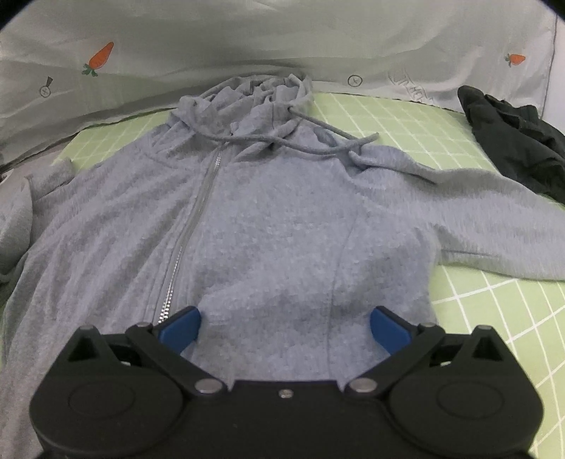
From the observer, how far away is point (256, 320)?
138mm

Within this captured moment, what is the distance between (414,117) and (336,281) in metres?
0.357

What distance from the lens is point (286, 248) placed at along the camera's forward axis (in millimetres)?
172

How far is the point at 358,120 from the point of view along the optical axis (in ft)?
1.075

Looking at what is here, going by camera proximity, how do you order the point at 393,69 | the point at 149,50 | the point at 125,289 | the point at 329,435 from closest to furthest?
the point at 329,435, the point at 125,289, the point at 149,50, the point at 393,69

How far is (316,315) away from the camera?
0.140 m

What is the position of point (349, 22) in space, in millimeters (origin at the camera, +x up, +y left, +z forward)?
(356, -97, 300)

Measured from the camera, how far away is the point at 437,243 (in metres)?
0.162

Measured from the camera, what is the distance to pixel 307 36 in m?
0.319

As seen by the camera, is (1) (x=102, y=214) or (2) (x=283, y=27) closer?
(1) (x=102, y=214)

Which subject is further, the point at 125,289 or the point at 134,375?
the point at 125,289

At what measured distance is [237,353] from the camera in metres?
0.130

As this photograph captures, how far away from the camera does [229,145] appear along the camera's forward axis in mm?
248

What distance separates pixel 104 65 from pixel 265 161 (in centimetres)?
35.9

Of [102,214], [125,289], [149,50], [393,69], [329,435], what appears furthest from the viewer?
[393,69]

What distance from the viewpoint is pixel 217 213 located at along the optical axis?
197 mm

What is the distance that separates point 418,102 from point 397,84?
5.3cm

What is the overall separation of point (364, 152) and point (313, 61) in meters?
0.258

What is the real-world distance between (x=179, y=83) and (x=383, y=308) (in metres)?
0.447

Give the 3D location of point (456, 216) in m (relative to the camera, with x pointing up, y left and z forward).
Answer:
(0.026, -0.158, 0.210)

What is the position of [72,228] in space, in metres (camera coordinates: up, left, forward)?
(0.014, 0.205, 0.184)

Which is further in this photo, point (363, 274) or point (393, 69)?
point (393, 69)

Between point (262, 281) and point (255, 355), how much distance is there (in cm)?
4.4
